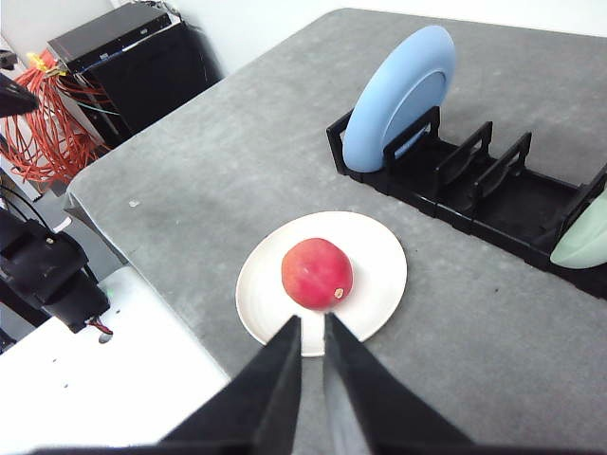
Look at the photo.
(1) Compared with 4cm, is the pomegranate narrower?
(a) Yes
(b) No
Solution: (b) No
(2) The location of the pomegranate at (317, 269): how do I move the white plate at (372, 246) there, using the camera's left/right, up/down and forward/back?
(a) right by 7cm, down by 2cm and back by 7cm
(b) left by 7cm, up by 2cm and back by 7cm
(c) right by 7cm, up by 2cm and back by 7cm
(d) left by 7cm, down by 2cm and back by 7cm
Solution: (d) left by 7cm, down by 2cm and back by 7cm
